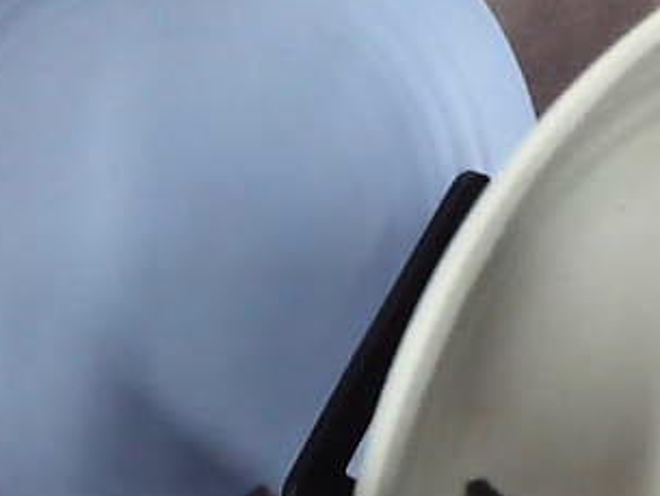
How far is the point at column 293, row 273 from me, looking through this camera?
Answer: Depth: 29.0cm.
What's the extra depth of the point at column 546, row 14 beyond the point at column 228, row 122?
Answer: by 10.1cm
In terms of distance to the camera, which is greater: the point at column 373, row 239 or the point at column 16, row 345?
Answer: The point at column 373, row 239 lies farther out.
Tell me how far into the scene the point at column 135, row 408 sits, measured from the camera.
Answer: Close to 27.1cm.
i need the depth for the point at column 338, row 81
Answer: I'd estimate 28.5cm.
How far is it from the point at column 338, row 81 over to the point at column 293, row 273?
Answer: 5.8cm or so.
